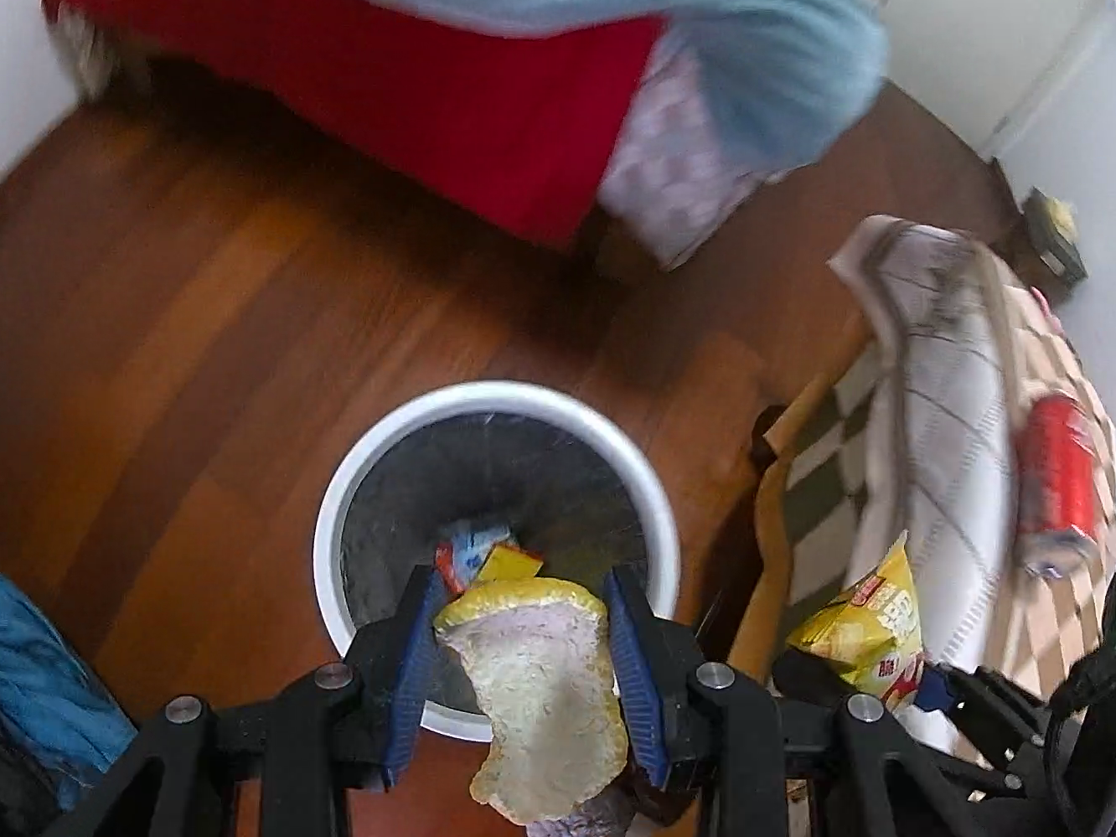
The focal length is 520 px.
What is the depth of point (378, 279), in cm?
71.1
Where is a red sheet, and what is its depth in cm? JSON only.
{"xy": [509, 126], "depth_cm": 50.2}
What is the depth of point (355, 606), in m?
0.343
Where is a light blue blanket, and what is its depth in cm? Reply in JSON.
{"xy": [793, 77], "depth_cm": 29.3}
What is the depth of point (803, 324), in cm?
79.3
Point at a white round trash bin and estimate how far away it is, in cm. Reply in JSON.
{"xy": [519, 455], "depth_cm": 44.3}
